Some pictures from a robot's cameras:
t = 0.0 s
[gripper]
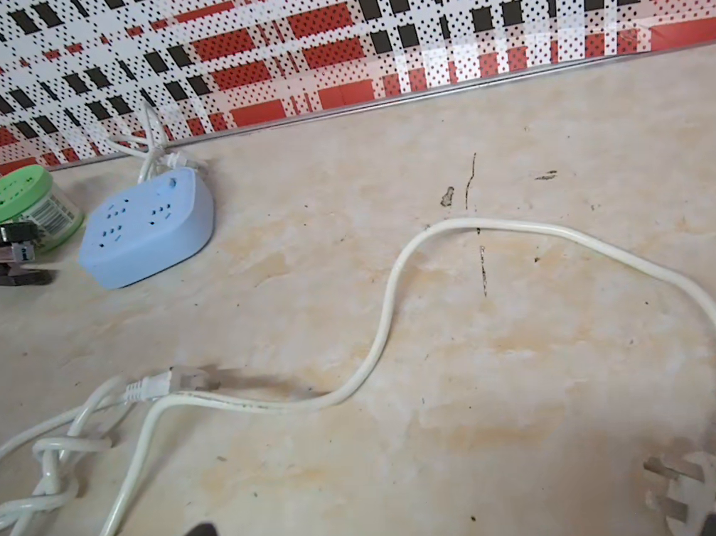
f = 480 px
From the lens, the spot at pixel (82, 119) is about 67.9 cm away.
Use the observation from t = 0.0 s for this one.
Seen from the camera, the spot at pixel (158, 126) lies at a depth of 66.3 cm.
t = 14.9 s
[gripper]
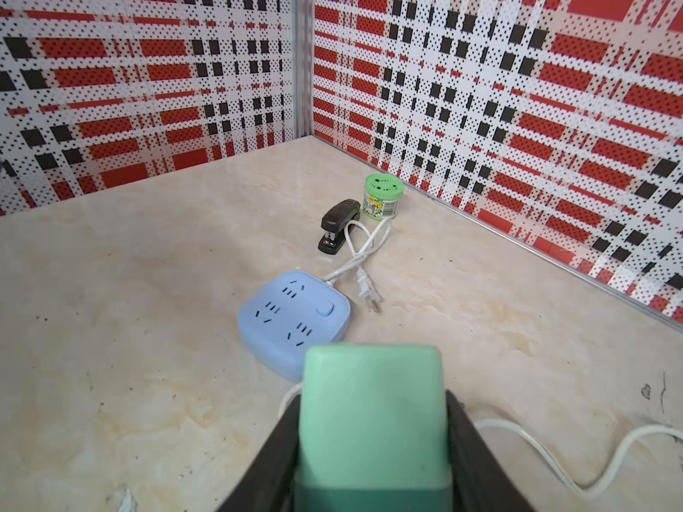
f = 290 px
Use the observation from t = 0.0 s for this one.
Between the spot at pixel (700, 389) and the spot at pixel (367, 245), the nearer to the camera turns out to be the spot at pixel (700, 389).
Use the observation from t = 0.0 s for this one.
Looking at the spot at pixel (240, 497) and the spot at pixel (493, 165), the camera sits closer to the spot at pixel (240, 497).
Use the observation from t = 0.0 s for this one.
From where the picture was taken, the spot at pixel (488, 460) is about 22.1 cm away.
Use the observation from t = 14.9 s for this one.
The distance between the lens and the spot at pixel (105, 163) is 52.9 cm.
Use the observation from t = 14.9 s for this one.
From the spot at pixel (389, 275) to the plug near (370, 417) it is 33.3 cm.
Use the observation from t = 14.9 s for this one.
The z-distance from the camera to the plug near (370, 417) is 7.6 cm.
